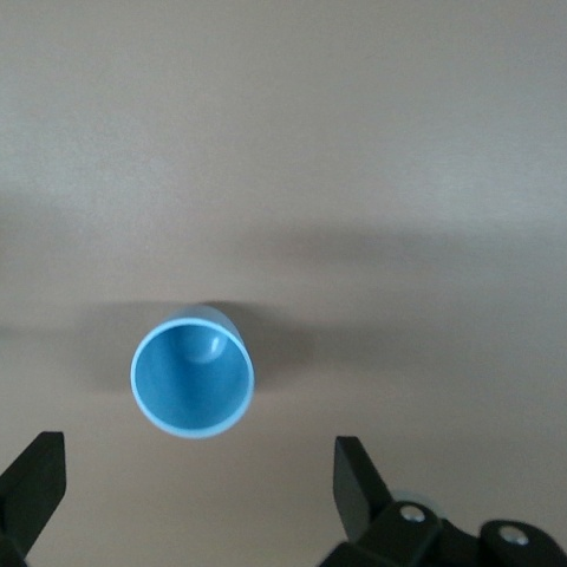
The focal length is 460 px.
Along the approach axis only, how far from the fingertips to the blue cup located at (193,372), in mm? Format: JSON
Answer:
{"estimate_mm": 222}
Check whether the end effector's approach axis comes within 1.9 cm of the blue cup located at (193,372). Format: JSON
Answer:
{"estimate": false}
